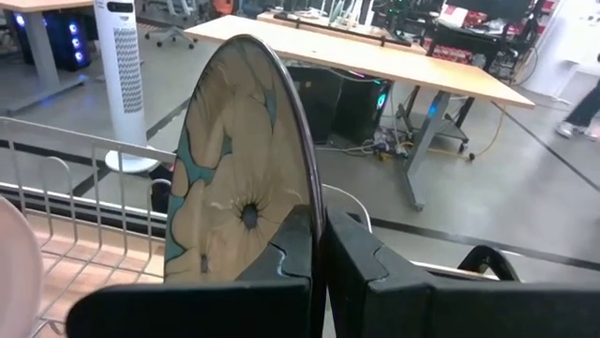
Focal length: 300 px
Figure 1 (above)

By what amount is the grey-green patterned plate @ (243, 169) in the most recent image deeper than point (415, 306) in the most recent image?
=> 12.2 centimetres
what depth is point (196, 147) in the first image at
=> 19.3 centimetres
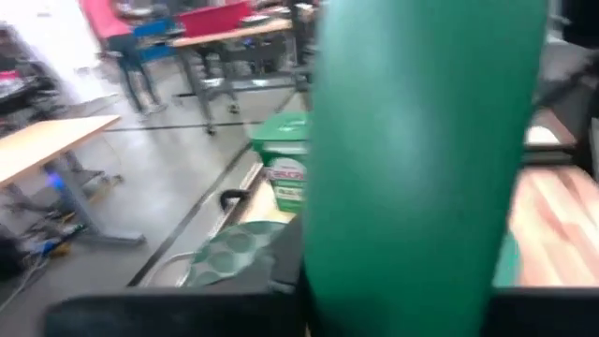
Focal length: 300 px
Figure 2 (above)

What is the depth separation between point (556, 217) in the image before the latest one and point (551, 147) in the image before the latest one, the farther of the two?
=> 106.1 centimetres
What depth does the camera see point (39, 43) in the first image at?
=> 207.1 centimetres
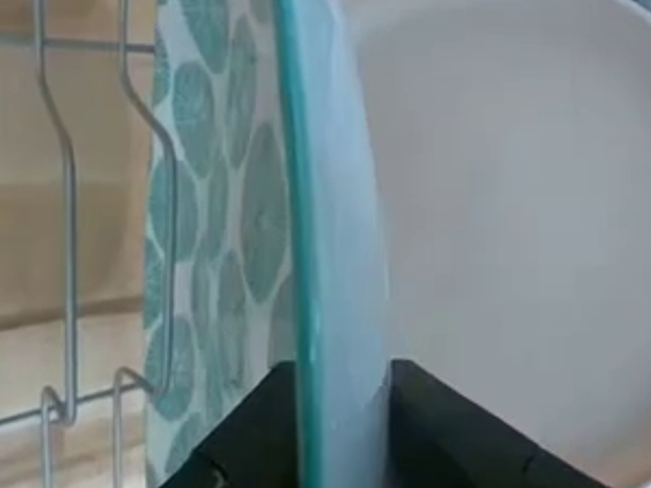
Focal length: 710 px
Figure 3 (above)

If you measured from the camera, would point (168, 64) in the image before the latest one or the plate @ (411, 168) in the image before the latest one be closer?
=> the plate @ (411, 168) in the image before the latest one
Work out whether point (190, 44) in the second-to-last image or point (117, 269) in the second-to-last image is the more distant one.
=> point (190, 44) in the second-to-last image
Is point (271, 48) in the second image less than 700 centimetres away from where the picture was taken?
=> yes
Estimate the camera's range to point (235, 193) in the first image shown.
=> 16.9 centimetres
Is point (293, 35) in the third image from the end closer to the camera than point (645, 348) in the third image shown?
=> no
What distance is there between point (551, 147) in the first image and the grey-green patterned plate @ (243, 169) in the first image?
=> 404.6 centimetres
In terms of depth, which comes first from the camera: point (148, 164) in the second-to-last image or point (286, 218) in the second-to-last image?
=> point (286, 218) in the second-to-last image
